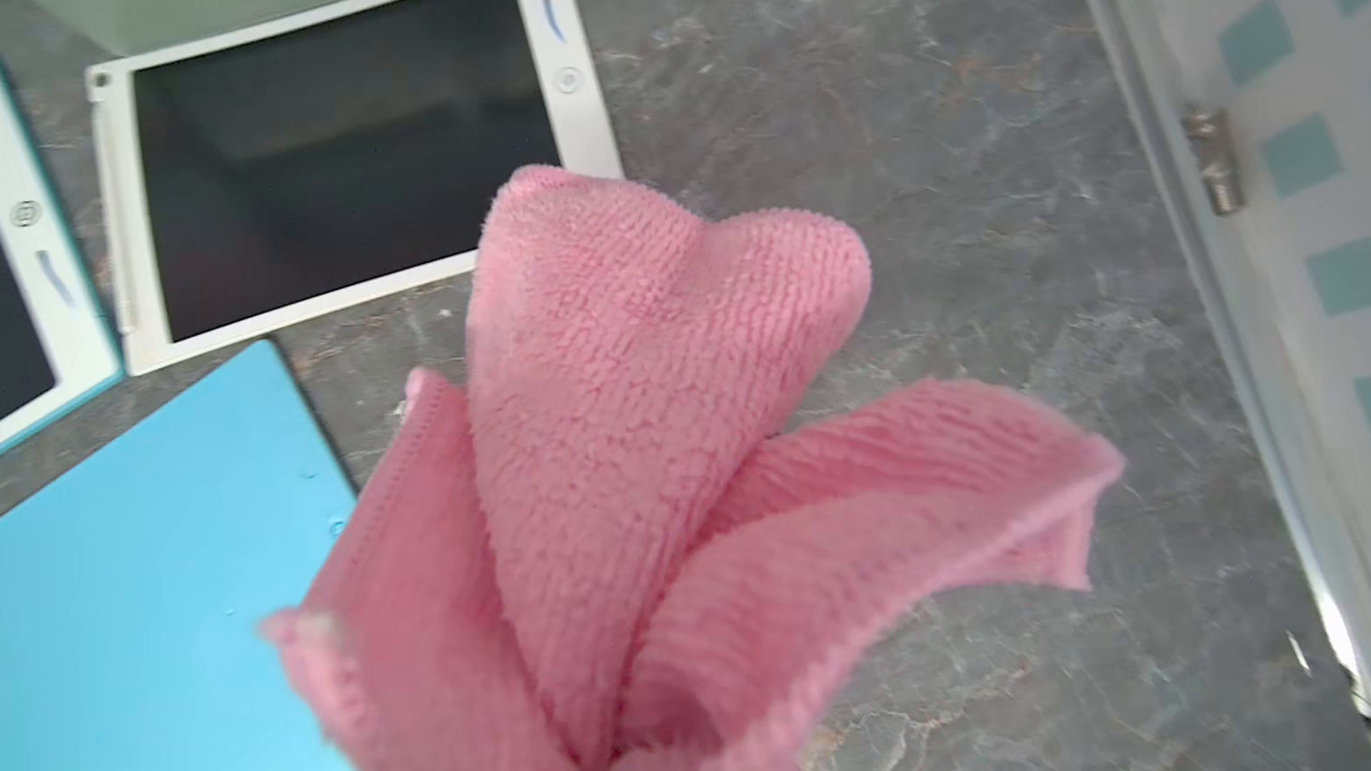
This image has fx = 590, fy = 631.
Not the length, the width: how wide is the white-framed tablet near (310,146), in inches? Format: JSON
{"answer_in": 6.1}
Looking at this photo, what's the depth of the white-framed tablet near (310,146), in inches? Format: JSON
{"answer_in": 11.9}
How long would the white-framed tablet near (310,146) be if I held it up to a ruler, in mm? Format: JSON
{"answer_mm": 257}
